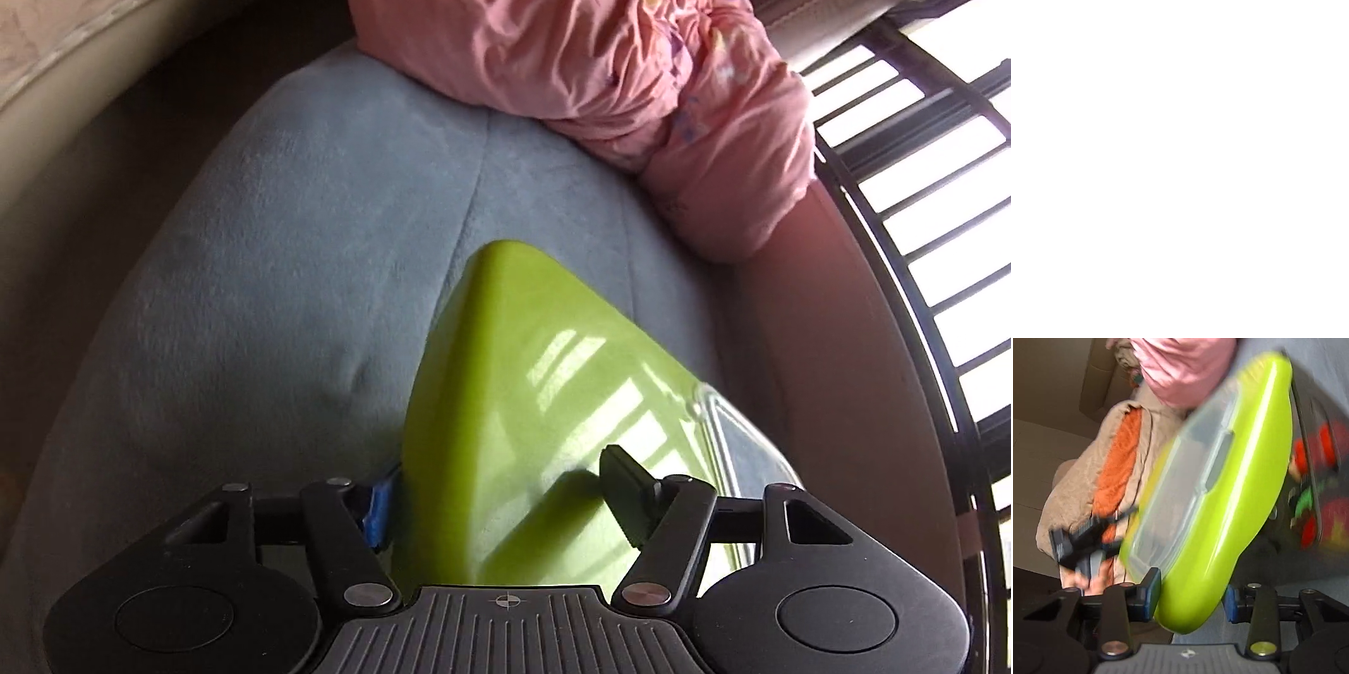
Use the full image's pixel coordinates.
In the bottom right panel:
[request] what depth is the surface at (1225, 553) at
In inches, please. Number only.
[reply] 4.4
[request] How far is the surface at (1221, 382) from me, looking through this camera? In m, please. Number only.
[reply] 0.698
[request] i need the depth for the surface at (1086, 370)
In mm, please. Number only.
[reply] 2184
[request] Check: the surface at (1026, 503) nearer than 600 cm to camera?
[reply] Yep.
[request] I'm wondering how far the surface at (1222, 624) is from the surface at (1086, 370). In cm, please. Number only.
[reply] 260.2
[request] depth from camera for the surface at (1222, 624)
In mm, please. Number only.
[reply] 403
